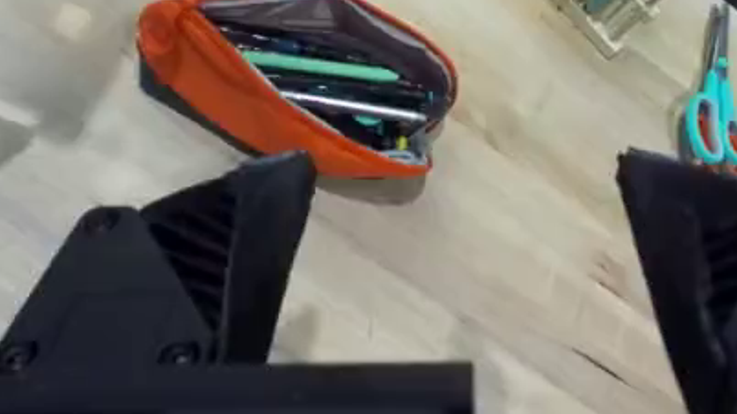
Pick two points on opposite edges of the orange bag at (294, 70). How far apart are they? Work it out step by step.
Real span ≈ 22.0 cm
Endpoints: (137, 26), (444, 113)
Span in the image = √((444 − 137)² + (113 − 26)²) = 319 px
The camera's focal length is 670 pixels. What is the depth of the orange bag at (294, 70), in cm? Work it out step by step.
Depth = focal length × real span / span in the image = 670 × 22.0 / 319 = 46.2 cm
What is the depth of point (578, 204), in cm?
58.3
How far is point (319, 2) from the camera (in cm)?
46.7
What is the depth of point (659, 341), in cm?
56.4
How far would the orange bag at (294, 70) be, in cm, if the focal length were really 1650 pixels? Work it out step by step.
Depth = focal length × real span / span in the image = 1650 × 22.0 / 319 = 113.8 cm
